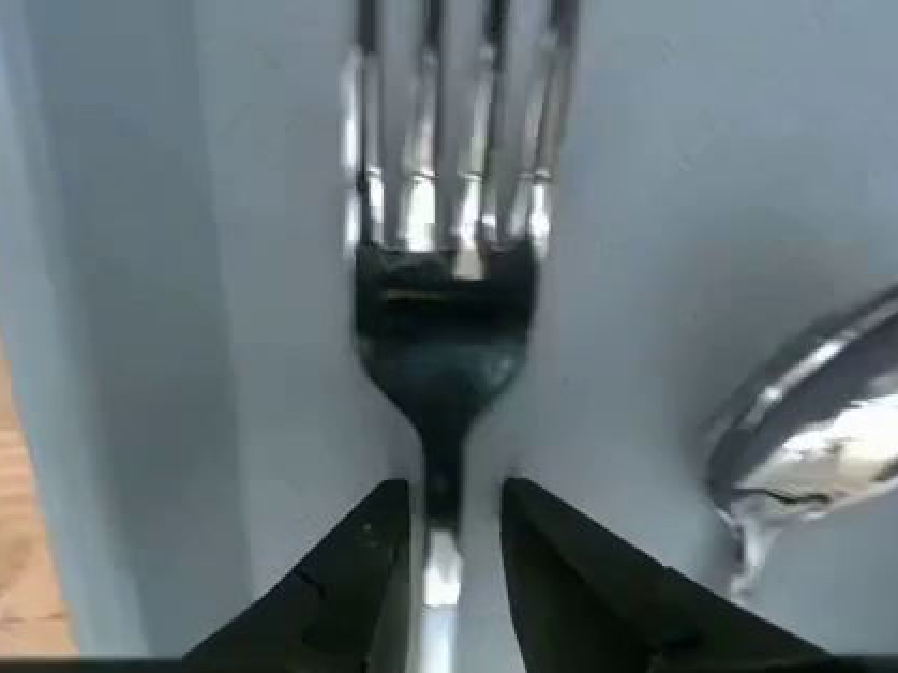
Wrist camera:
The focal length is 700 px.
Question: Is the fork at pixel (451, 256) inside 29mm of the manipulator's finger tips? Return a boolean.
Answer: False

